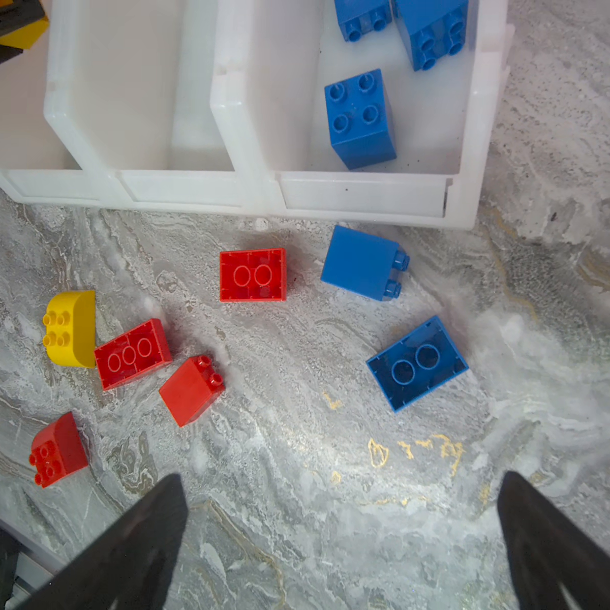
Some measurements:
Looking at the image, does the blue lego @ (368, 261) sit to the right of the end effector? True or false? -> True
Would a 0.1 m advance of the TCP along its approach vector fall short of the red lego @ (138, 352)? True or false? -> True
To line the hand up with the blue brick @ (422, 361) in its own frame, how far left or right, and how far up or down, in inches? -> The alignment correction needed for the blue brick @ (422, 361) in the gripper's own frame is 1.9 in to the right and 1.1 in down.
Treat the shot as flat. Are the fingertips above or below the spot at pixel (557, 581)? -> In the shot, the fingertips are above the spot at pixel (557, 581).
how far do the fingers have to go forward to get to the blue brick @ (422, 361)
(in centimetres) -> About 9.4 cm.
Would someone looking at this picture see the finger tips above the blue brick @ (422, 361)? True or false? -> False.
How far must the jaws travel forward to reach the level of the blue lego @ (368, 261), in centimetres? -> 11.7 cm forward.
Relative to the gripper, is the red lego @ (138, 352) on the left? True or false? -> True
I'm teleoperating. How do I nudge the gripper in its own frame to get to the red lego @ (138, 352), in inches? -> The TCP reaches the red lego @ (138, 352) after a tool-frame translation of 5.8 in to the left, 2.5 in down and 6.0 in forward.
